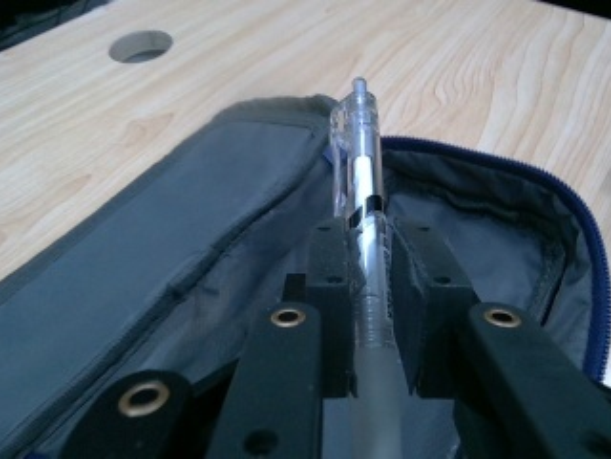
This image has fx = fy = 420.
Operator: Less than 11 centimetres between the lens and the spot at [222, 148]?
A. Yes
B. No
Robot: B. No
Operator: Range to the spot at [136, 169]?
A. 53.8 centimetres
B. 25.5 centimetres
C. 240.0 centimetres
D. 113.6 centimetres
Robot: B. 25.5 centimetres
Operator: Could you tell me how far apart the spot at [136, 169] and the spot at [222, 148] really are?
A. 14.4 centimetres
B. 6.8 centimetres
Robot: B. 6.8 centimetres
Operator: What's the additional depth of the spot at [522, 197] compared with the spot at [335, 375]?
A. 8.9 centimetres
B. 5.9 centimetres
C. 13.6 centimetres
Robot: A. 8.9 centimetres
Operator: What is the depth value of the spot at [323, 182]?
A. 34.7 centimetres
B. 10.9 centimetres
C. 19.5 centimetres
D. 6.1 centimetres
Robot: C. 19.5 centimetres
